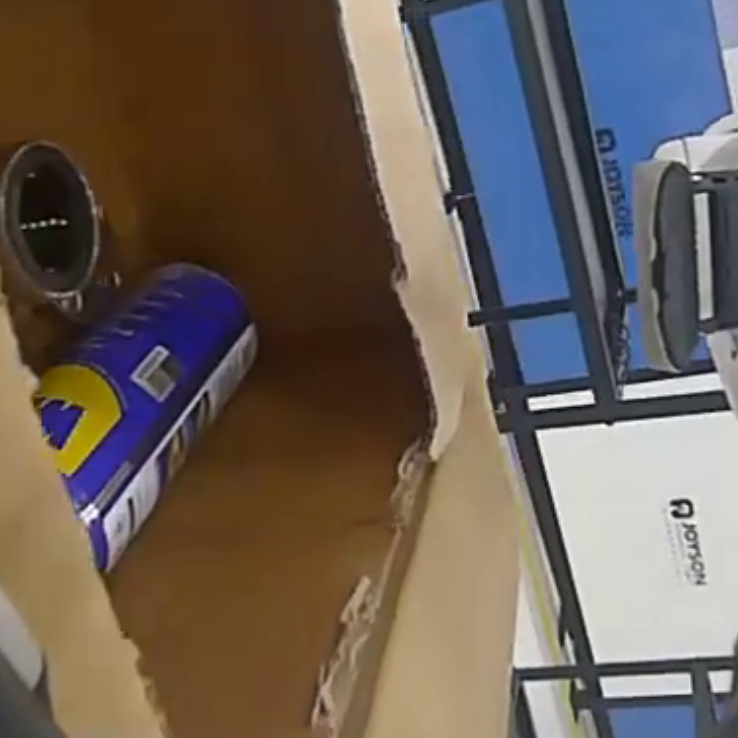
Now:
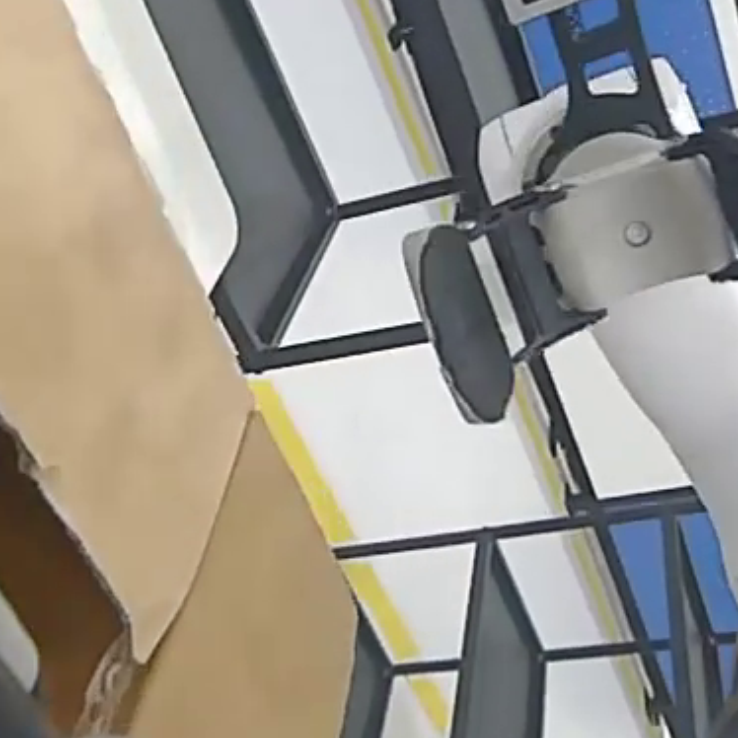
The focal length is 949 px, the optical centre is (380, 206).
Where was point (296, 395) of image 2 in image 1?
hidden
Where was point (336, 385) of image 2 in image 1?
hidden
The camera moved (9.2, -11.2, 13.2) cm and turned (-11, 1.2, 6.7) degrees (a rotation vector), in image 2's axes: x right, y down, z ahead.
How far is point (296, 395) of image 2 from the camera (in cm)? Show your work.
Match in image 1: hidden, so can't triangulate
Estimated depth ≈ 223.2 cm
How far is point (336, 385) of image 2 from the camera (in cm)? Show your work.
Match in image 1: hidden, so can't triangulate
Estimated depth ≈ 241.0 cm
